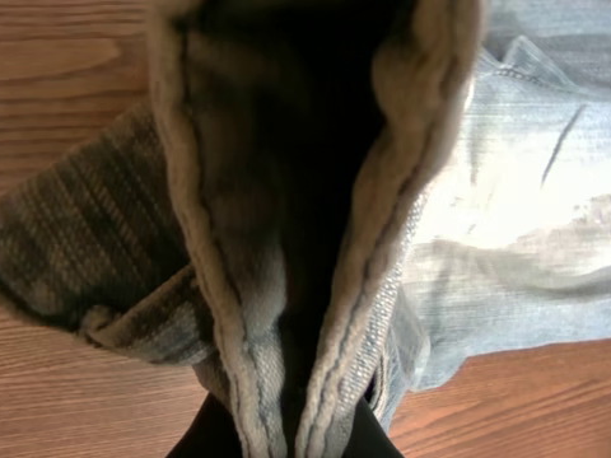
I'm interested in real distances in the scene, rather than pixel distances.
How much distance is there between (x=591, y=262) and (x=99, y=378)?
0.357 meters

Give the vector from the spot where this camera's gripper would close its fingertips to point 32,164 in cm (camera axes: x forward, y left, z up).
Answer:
(11.9, 14.1, 6.8)

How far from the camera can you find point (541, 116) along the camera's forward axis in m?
0.267

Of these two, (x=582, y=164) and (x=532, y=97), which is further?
(x=582, y=164)

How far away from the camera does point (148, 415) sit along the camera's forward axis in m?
0.286

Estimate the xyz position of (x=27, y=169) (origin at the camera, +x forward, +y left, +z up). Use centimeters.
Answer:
(21.4, 14.7, 3.1)

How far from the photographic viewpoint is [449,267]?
281 mm

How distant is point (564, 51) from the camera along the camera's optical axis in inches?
9.97

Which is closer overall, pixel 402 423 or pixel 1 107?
pixel 1 107

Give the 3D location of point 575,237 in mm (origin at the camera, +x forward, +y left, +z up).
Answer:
(302, -196, -6)

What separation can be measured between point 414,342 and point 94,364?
20.8 cm

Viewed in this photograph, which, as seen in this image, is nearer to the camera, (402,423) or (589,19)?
(589,19)

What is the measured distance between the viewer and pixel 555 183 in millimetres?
286

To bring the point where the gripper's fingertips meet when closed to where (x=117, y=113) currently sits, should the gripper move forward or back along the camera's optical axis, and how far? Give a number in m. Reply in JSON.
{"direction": "forward", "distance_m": 0.119}

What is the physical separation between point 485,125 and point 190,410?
0.909 feet

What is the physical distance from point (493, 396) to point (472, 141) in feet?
0.731

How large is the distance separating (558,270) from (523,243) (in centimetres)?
3.6

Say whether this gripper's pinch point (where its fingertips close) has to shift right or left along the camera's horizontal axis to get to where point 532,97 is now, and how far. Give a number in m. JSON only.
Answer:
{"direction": "right", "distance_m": 0.145}

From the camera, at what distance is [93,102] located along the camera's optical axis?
8.25 inches

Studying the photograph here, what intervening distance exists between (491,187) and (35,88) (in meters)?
0.273

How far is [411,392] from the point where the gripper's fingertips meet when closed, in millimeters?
269

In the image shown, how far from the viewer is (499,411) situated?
0.361 meters

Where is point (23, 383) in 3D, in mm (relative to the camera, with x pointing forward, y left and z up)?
(257, 180, -99)

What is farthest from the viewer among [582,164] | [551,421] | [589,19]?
[551,421]

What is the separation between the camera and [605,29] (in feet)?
0.837

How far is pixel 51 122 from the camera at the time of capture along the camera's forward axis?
20.9 centimetres

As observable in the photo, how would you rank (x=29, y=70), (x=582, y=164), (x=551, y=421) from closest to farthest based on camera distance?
(x=29, y=70) → (x=582, y=164) → (x=551, y=421)
